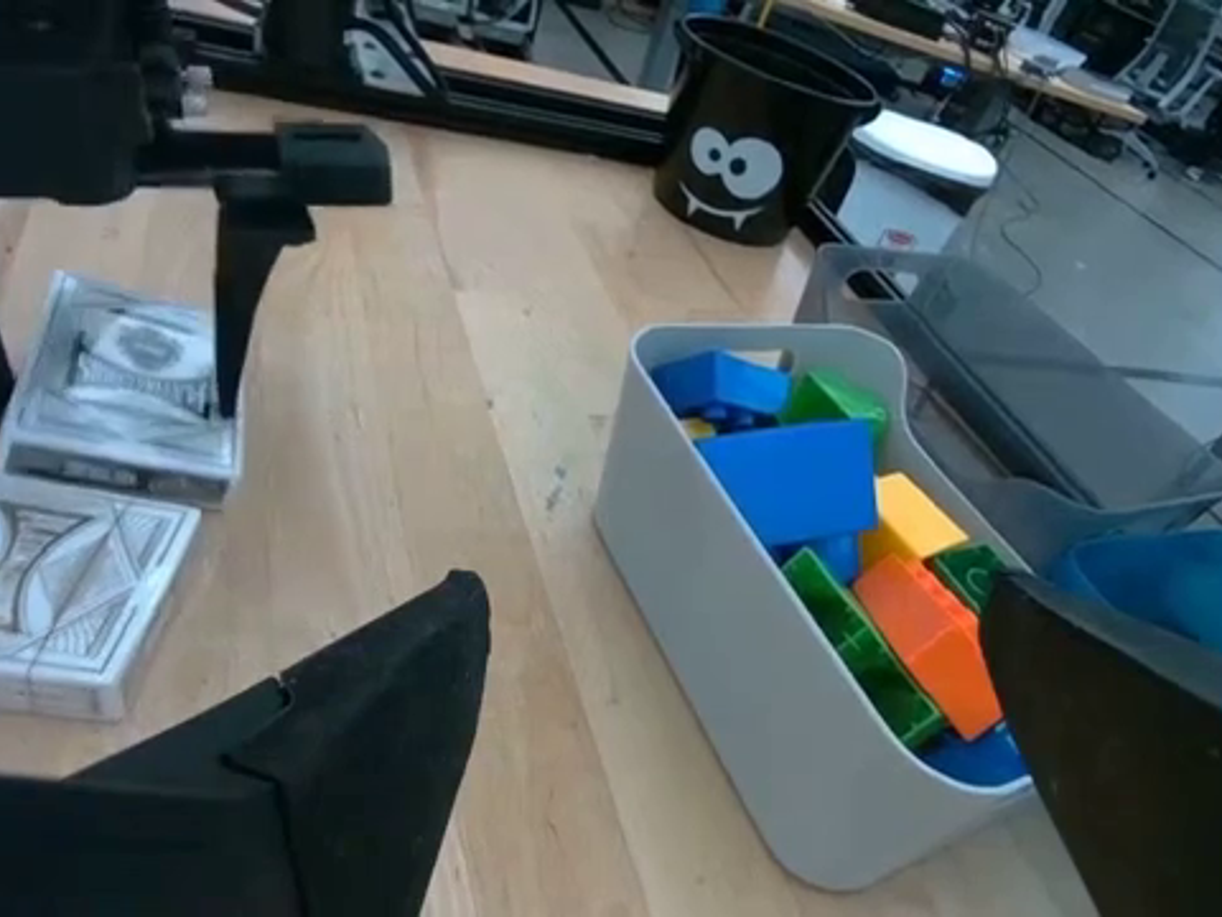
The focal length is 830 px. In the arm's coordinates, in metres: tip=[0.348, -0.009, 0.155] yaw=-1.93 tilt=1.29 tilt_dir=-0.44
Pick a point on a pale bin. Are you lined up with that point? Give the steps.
Pale bin: at (724, 689)
Where the gripper would land, going straight down: below the picture
Offset right in the picture ≈ 0.048 m
Offset up in the picture ≈ 0.092 m
Picture right, in the arm's axes = (cos(yaw), sin(yaw)) = (cos(-1.93), sin(-1.93)) = (-0.352, -0.936)
Picture up, in the arm's axes = (-sin(yaw), cos(yaw)) = (0.936, -0.352)
Move = offset right · picture right + offset up · picture up = 0.048 · (-0.352, -0.936) + 0.092 · (0.936, -0.352) = (0.069, -0.077) m
Target = tip + move = (0.348, -0.009) + (0.069, -0.077) = (0.417, -0.086) m
Length of the move = √(0.069² + (-0.077)²) = 0.103 m
Lined up (within 0.02 m)? 0.103 ≥ 0.02, so no
